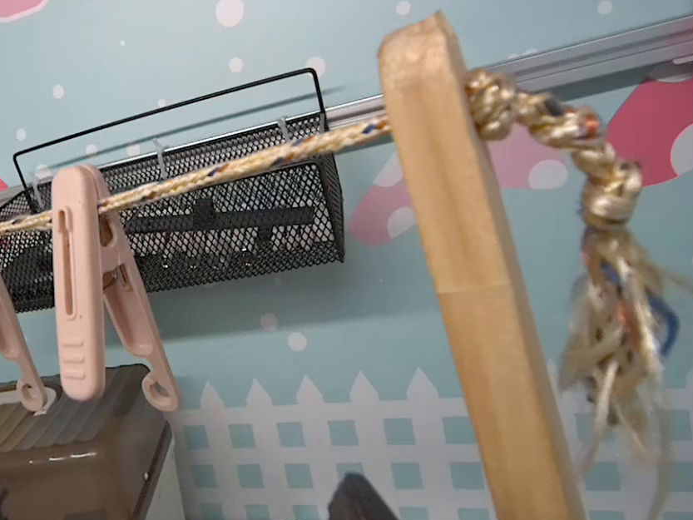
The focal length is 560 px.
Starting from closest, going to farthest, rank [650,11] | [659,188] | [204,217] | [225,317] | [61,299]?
[61,299] → [204,217] → [650,11] → [659,188] → [225,317]

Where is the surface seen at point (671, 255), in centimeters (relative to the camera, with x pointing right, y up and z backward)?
(27.8, 0.9, -63.7)

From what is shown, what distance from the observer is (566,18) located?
57.9 cm

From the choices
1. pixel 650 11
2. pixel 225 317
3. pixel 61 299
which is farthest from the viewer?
pixel 225 317

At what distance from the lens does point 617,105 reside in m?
0.600

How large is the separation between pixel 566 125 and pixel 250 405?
0.623m

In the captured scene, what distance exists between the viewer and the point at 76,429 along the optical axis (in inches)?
19.05

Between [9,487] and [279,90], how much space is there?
0.453 metres

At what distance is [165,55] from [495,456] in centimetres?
57.9

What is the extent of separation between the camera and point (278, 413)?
698 millimetres

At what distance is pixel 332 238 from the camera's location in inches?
18.03

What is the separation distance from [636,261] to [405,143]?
5.2cm

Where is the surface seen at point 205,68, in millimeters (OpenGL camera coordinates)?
(-153, 199, -595)

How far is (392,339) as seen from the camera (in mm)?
671

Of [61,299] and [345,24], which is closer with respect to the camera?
[61,299]

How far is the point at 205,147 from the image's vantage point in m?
0.574

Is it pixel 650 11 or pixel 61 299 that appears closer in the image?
pixel 61 299

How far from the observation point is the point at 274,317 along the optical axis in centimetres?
66.7

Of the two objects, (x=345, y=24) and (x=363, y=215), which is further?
(x=363, y=215)

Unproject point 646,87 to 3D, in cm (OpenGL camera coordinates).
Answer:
(24.8, 14.5, -59.5)

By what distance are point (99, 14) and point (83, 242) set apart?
0.555 m

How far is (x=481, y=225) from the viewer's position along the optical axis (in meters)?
0.108
